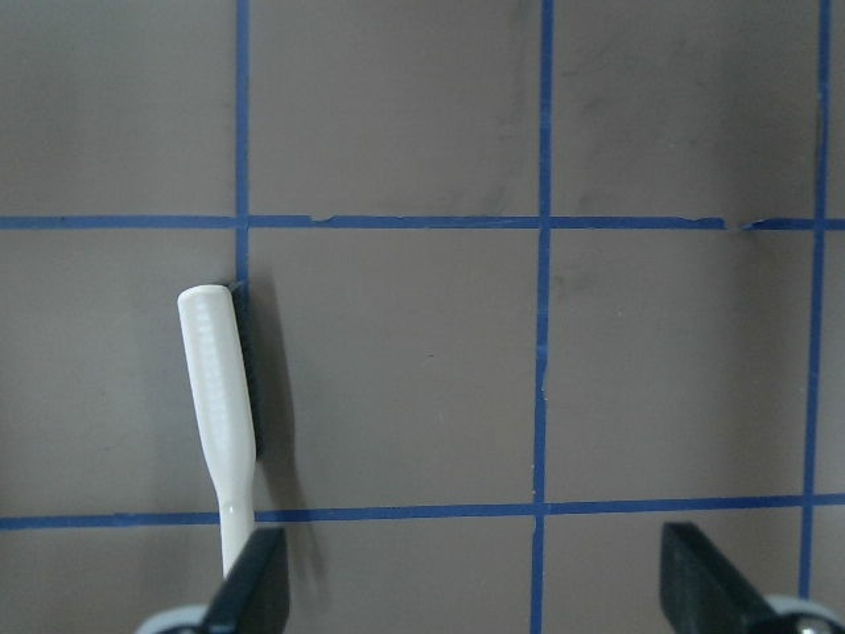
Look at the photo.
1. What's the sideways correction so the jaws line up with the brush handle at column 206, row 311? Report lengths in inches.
left: 6.6 inches
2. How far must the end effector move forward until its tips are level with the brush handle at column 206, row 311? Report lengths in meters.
0.280 meters
